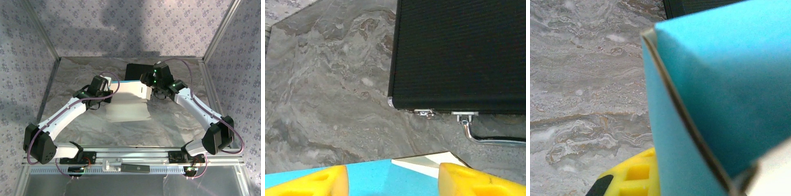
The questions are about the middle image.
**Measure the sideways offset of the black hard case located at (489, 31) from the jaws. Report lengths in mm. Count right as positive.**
111

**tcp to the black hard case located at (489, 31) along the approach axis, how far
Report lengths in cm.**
18.9

